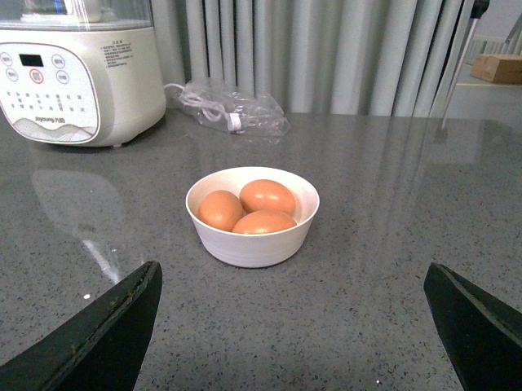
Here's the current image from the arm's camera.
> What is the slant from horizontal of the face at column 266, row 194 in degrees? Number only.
31
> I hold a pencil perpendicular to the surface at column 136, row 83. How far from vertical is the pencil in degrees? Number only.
89
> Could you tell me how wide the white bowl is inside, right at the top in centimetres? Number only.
11
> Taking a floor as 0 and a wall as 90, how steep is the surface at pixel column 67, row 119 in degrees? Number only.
90
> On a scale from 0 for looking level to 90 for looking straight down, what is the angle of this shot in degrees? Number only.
30
